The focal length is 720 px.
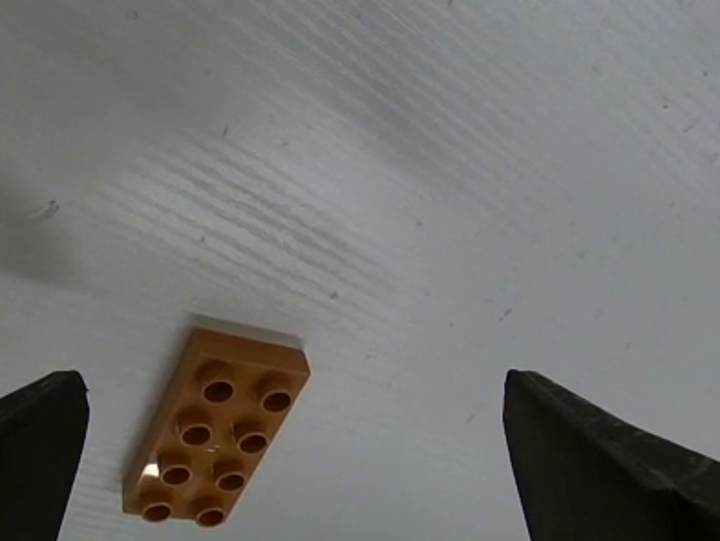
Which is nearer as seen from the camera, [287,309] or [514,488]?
[287,309]

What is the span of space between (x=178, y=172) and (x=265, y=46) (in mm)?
32

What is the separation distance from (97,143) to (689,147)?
144 millimetres

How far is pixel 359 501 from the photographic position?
0.238 metres

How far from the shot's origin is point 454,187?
0.175m

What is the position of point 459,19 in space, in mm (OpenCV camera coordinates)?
(20, -51, 151)

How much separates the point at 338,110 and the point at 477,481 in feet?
0.495

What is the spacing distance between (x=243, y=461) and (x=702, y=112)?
0.490ft

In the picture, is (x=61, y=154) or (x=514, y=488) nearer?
(x=61, y=154)

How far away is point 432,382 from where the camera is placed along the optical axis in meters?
0.214

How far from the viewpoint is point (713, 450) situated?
0.921 ft

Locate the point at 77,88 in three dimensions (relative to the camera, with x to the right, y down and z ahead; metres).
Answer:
(-0.055, -0.035, 0.136)

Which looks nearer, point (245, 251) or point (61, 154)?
point (61, 154)

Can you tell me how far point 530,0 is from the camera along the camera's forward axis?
0.153 metres

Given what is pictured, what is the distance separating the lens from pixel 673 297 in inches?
8.69

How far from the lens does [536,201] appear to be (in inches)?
7.27

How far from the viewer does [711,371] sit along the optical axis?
0.818 feet

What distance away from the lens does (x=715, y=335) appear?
0.237 metres

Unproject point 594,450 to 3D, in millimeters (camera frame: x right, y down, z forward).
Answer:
(33, 26, 102)

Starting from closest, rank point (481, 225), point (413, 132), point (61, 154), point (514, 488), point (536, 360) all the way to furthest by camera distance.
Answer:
1. point (61, 154)
2. point (413, 132)
3. point (481, 225)
4. point (536, 360)
5. point (514, 488)

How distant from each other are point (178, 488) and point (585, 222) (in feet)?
0.438

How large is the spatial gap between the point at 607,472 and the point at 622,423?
0.048ft

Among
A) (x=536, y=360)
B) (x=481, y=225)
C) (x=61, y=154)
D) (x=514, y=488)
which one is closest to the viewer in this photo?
(x=61, y=154)
